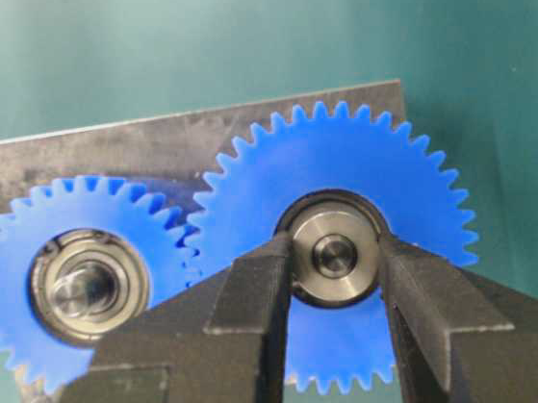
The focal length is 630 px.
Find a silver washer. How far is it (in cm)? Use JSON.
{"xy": [94, 262], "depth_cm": 17.6}
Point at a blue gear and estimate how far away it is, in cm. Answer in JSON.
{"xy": [353, 154], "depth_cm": 17.6}
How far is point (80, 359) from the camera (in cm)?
17.9
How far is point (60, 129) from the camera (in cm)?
23.4
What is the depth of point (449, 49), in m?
0.24
